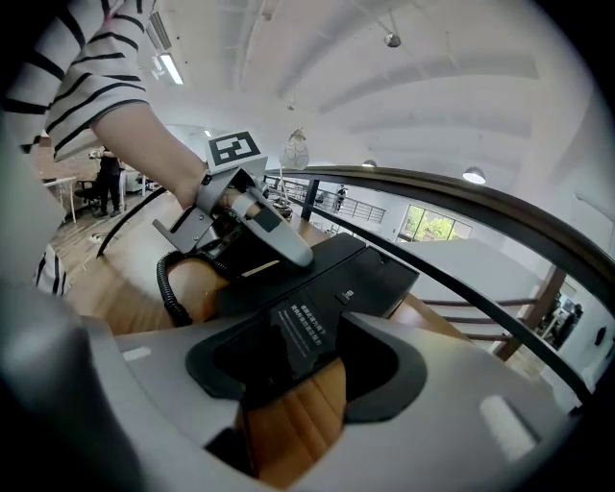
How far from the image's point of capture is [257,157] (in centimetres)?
14.7

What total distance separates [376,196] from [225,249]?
8.24 meters

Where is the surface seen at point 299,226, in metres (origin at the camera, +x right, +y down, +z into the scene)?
(-0.022, -0.073, 0.633)

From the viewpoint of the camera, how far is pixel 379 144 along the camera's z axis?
4655mm

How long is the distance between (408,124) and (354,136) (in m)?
2.33

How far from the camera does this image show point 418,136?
315.3 centimetres

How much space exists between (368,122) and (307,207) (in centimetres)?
509.4

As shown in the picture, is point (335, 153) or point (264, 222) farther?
point (335, 153)

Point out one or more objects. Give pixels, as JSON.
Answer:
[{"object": "coiled cord", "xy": [165, 287]}]

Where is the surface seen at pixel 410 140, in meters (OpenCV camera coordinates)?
(3.458, -3.321, 3.521)

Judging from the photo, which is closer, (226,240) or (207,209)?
(207,209)

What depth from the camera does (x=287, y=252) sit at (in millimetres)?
151

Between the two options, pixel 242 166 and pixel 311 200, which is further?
pixel 311 200

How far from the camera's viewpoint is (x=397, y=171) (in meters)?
0.38

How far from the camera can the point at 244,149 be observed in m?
0.15

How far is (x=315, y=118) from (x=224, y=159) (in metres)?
6.32

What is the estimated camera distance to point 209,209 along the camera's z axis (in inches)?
5.47

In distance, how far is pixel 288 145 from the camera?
553mm
